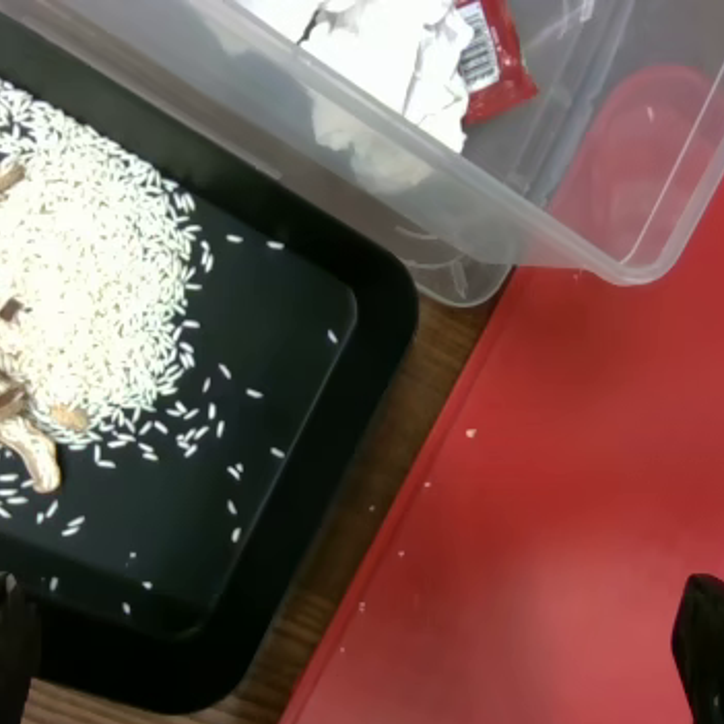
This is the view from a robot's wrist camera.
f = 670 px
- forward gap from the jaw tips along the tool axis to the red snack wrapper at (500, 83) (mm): 242
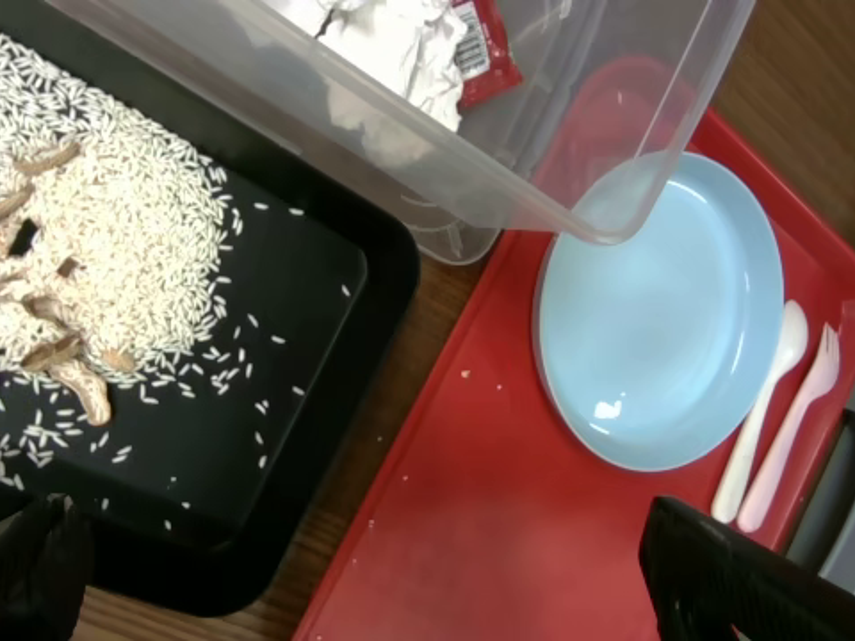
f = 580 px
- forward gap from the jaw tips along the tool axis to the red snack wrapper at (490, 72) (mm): 242
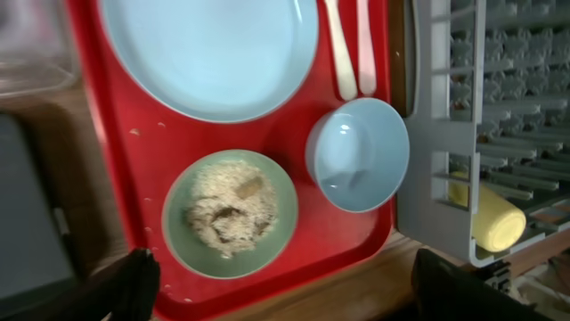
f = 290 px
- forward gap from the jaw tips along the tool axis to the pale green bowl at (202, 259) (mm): 126
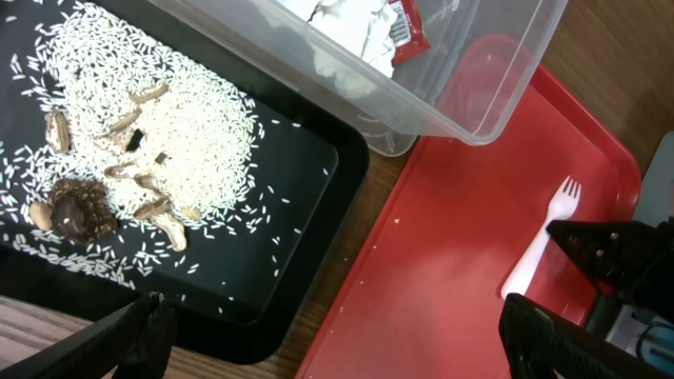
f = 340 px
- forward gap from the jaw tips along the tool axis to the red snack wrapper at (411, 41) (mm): 242
